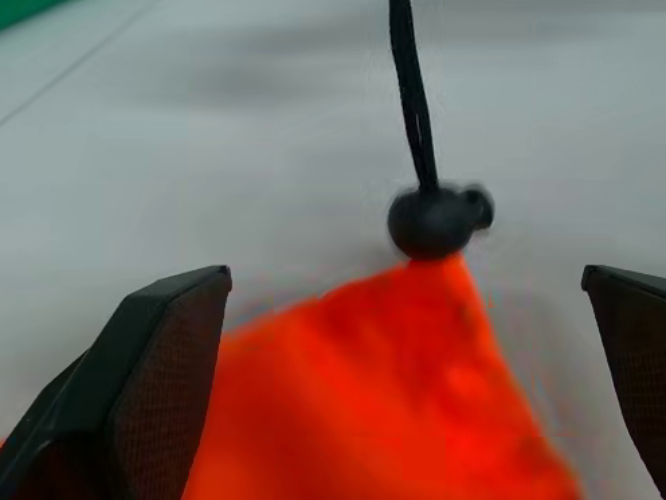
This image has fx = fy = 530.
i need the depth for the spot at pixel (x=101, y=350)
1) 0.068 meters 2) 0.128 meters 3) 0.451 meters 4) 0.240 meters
1
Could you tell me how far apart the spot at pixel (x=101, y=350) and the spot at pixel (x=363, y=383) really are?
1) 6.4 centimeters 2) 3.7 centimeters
1
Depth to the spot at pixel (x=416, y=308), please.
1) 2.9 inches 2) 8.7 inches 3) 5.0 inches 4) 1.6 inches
3
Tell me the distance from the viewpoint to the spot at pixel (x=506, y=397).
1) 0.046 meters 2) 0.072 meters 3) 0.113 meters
3
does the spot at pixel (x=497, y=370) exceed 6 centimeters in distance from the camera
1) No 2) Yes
2
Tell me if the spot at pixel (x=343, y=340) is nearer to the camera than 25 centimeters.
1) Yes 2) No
1
